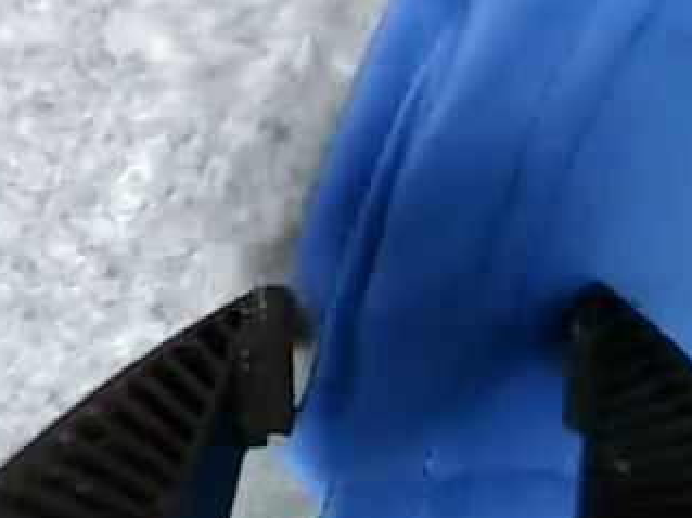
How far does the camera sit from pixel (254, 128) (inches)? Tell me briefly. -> Along the camera's viewing axis, pixel (254, 128) is 4.4 inches out.
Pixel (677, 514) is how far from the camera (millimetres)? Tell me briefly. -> The camera is separated from pixel (677, 514) by 90 millimetres.
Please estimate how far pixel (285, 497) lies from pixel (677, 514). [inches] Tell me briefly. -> The distance from pixel (285, 497) to pixel (677, 514) is 2.6 inches.
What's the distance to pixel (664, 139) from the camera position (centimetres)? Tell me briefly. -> The distance from the camera to pixel (664, 139) is 11.3 centimetres.
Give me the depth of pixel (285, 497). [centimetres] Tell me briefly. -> From where the picture was taken, pixel (285, 497) is about 14.2 centimetres away.
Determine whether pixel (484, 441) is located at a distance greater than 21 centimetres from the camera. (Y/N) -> N
